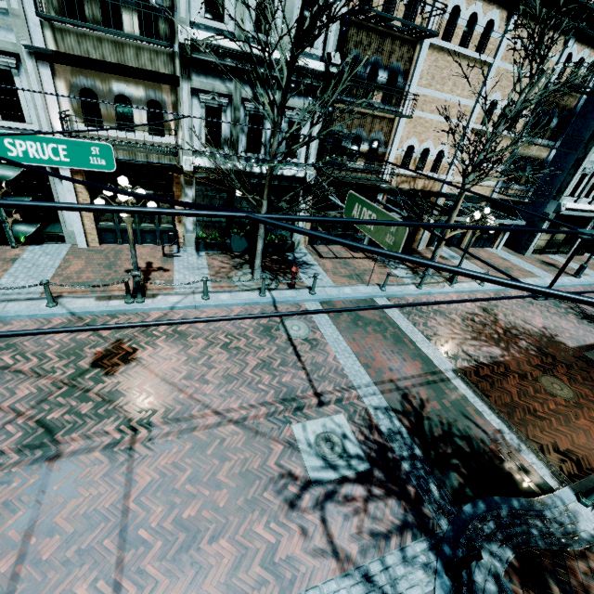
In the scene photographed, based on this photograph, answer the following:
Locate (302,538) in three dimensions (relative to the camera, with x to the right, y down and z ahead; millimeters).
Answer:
(87, 4099, 5035)

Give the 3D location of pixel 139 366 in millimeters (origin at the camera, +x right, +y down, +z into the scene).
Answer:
(-3981, 1750, 7516)

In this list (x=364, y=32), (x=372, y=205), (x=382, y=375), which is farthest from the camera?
(x=364, y=32)

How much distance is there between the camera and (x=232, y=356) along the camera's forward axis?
830 cm

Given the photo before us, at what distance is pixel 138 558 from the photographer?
4504mm

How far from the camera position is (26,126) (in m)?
9.62

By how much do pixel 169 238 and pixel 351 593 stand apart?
11825mm

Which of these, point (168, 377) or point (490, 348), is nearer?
point (168, 377)

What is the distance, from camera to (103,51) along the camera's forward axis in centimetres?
934

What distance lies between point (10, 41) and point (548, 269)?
27.0 metres

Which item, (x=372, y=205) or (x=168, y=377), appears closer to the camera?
(x=372, y=205)

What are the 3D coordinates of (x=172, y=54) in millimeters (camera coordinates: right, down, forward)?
(-4160, -8089, 9898)

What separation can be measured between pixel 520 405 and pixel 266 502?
7.67 meters

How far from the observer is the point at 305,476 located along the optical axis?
19.4 ft

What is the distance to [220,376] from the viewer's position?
7.66 meters

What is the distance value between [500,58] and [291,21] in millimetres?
10121

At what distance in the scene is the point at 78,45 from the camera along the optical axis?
9102mm

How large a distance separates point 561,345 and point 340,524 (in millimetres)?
11697

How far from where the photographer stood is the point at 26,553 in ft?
14.3

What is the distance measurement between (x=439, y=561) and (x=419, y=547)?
1.08ft

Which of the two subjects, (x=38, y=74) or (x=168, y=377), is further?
(x=38, y=74)

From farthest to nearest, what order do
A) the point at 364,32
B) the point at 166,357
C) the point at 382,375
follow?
the point at 364,32
the point at 382,375
the point at 166,357

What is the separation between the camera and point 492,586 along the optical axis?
4.88m
